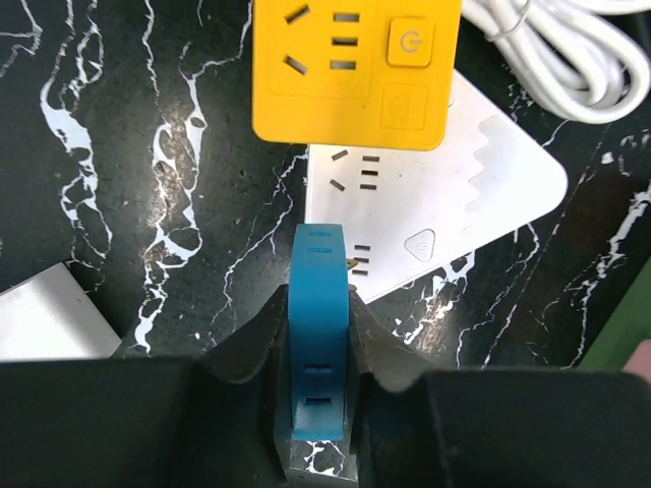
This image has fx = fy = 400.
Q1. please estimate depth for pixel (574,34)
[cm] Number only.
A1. 17.5

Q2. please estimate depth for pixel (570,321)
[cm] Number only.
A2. 25.4

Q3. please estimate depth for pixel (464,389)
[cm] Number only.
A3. 3.4

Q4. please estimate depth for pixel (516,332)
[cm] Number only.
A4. 25.3

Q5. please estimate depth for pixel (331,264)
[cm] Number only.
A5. 11.5

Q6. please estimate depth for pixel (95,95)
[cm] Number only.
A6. 19.2

